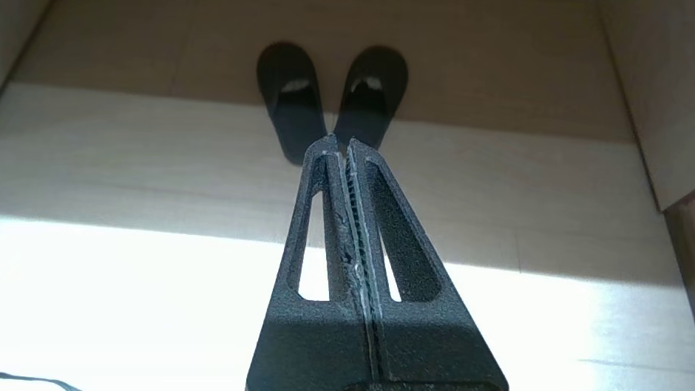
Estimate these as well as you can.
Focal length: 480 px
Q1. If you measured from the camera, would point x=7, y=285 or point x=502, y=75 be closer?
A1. Point x=7, y=285.

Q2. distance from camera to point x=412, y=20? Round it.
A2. 99 cm.

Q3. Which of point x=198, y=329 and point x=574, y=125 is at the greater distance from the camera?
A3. Point x=574, y=125.

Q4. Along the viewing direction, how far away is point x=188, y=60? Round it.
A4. 88 cm.

